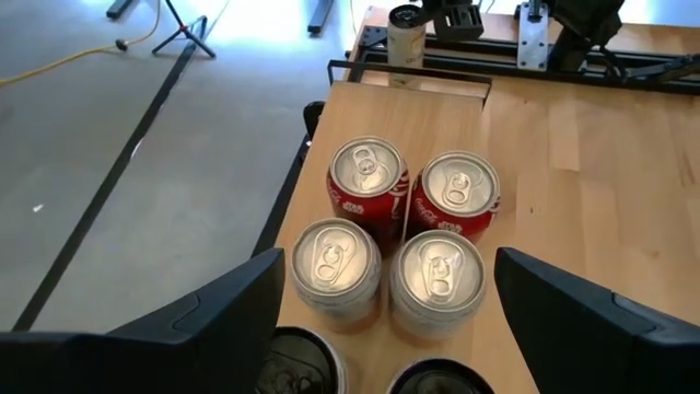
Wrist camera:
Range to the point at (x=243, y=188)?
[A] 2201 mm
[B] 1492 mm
[B]
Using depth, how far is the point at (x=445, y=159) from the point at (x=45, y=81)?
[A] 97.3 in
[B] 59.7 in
[A]
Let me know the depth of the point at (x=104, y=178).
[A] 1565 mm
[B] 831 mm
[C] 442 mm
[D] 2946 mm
[A]
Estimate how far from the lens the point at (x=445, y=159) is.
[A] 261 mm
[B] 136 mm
[A]
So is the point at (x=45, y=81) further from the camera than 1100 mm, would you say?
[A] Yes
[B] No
[A]
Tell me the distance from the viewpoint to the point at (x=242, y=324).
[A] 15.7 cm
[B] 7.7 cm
[B]
